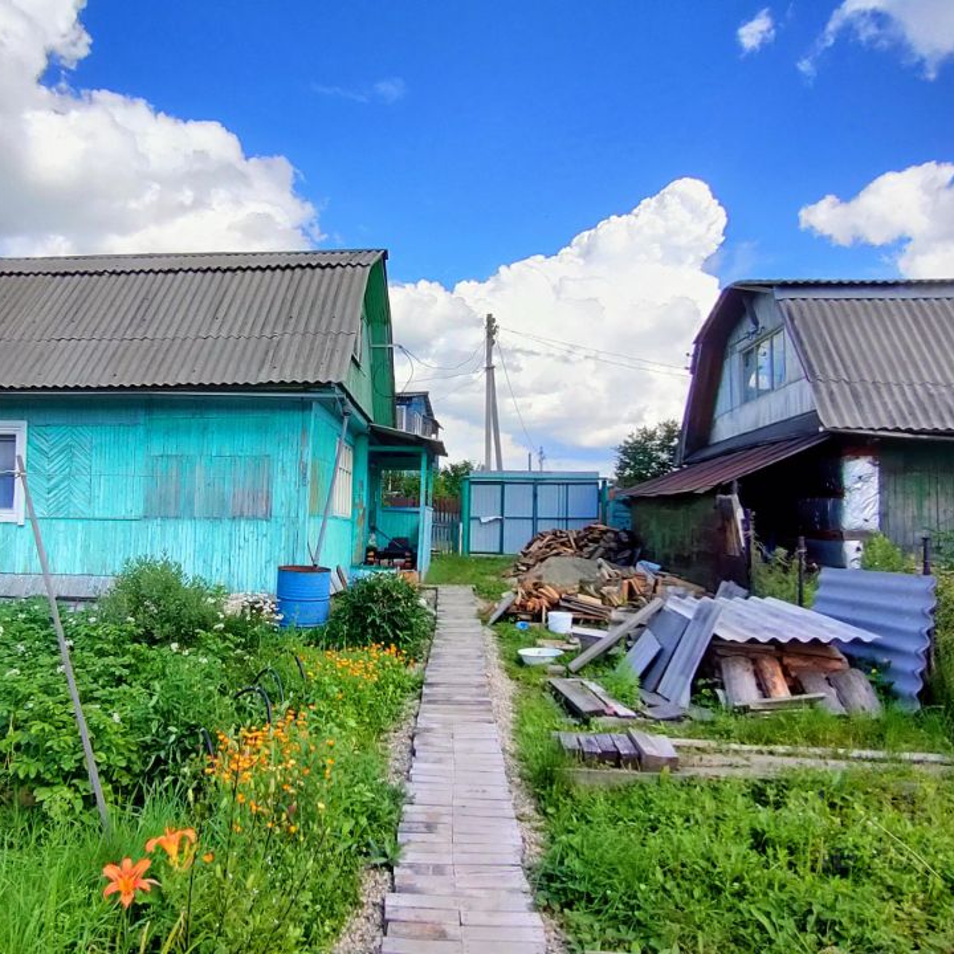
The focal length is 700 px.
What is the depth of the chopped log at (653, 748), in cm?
438.3
